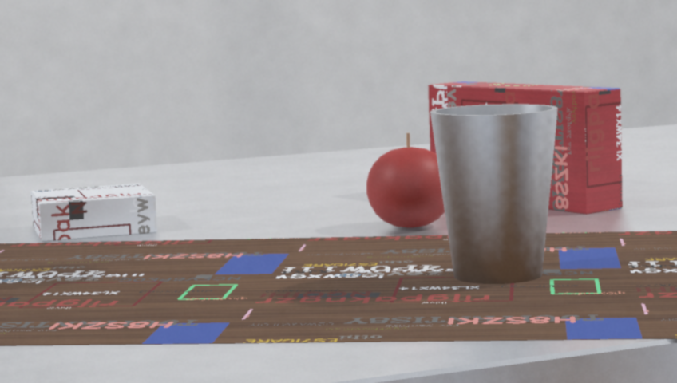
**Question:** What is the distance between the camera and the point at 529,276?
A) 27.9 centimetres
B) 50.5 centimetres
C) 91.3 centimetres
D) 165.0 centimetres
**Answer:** C

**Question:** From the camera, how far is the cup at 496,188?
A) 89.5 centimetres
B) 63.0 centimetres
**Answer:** A

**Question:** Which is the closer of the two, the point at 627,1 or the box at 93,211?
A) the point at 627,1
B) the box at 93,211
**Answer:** B

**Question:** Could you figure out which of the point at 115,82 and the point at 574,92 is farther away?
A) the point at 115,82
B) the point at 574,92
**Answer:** A

